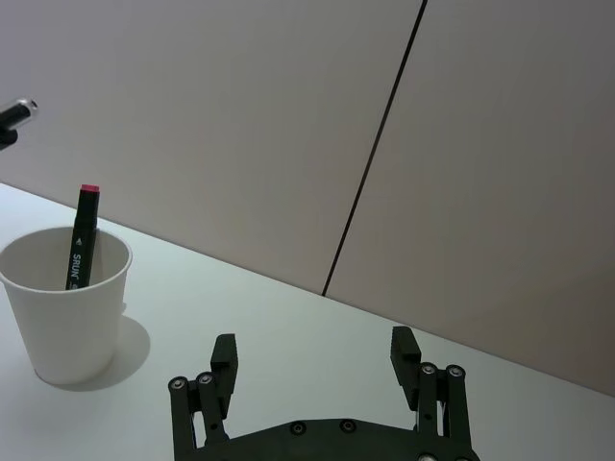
### Say whether the pen holder located at <62, 327> is located less than 20 in from the camera that shot this. Yes or no?
yes

### Say whether the surface at <382, 333> is located less than 10 in from the camera that shot this. Yes or no?
no

### Say whether the surface at <175, 207> is located less than 13 in from the camera that shot this. Yes or no?
no

### Say whether the surface at <152, 54> is located less than 41 in from the camera that shot this. Yes or no?
yes

